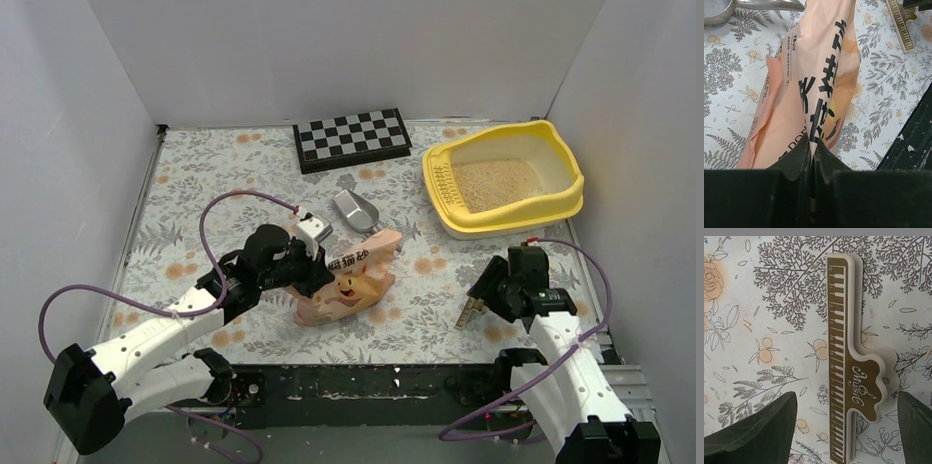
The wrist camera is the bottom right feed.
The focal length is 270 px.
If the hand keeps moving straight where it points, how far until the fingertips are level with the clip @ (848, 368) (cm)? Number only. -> 2.3
